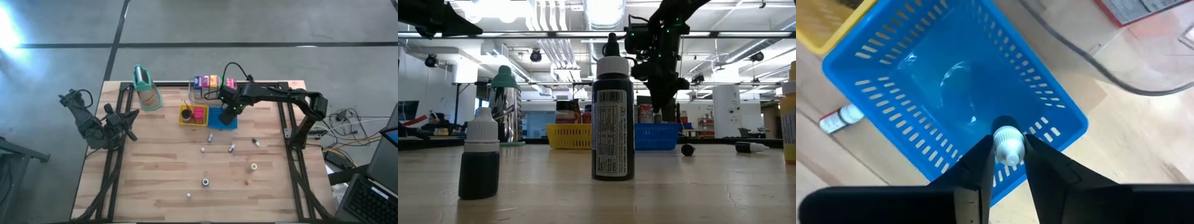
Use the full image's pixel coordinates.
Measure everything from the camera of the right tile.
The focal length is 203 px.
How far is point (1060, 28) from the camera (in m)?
0.180
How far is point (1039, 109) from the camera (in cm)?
18.7
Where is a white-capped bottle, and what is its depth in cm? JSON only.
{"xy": [1007, 144], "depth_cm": 9.7}
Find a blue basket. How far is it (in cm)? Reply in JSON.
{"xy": [890, 69], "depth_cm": 17.6}
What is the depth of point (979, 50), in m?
0.181
